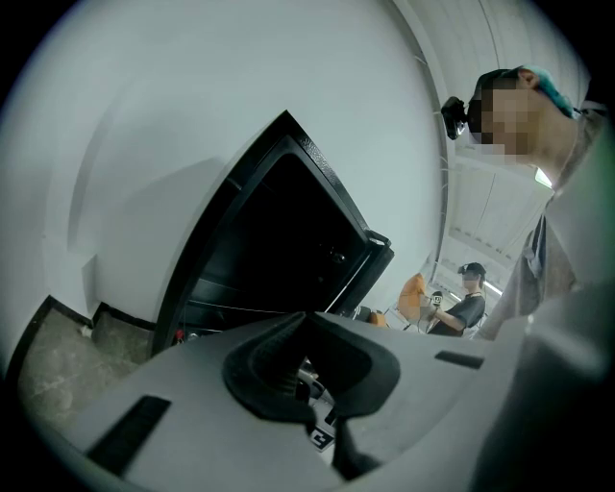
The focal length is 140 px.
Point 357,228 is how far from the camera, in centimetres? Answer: 31.1 cm
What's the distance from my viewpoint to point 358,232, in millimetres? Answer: 320 mm
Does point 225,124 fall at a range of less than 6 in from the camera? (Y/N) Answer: N
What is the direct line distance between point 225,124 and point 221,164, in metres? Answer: 0.134 m
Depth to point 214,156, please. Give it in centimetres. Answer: 37.6 cm
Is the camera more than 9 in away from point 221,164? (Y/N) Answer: Y
